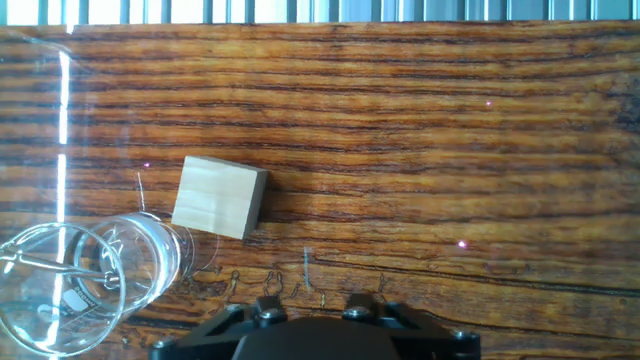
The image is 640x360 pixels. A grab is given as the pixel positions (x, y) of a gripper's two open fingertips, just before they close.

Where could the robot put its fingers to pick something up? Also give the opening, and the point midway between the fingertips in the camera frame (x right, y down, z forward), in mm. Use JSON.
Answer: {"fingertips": [[210, 237], [232, 154]], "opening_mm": 74, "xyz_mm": [-88, 17, 393]}

